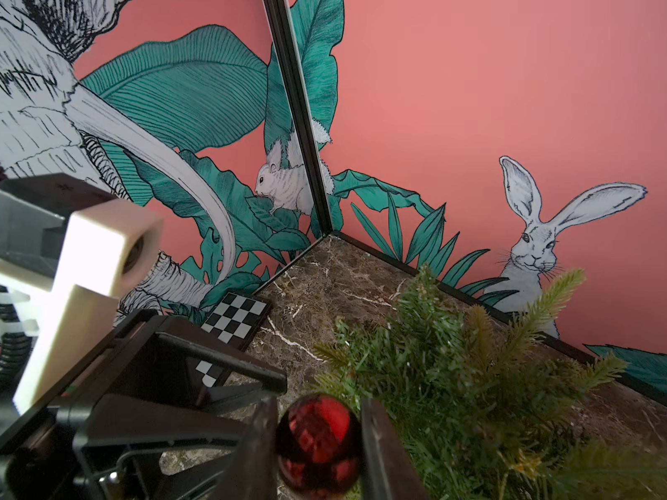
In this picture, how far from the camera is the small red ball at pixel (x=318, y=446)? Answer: 7.7 cm
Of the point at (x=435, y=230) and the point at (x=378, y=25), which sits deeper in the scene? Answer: the point at (x=435, y=230)
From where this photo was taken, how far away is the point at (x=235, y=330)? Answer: 63.6 cm
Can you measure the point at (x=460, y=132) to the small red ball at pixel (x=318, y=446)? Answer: 51.6 cm
